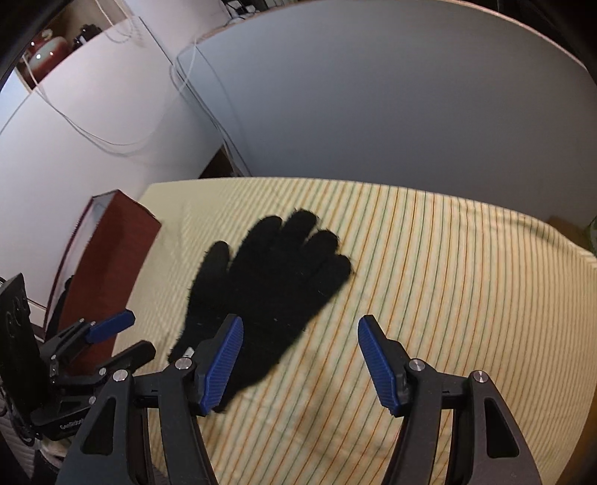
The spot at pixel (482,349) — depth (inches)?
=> 4.9 inches
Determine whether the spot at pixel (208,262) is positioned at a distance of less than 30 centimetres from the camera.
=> Yes
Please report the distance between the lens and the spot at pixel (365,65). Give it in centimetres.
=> 28.1 centimetres
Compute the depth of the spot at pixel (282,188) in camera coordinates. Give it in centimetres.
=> 25.2 centimetres
